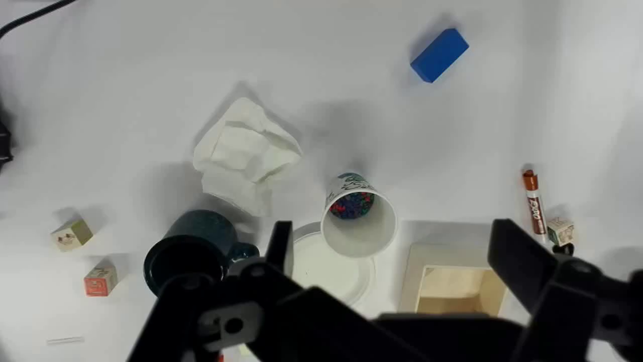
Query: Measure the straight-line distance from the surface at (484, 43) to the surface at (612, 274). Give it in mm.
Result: 444 mm
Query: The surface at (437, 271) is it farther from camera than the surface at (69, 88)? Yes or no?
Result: yes
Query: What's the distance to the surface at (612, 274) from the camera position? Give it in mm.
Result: 604 mm
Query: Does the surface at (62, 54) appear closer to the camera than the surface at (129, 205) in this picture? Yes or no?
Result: yes
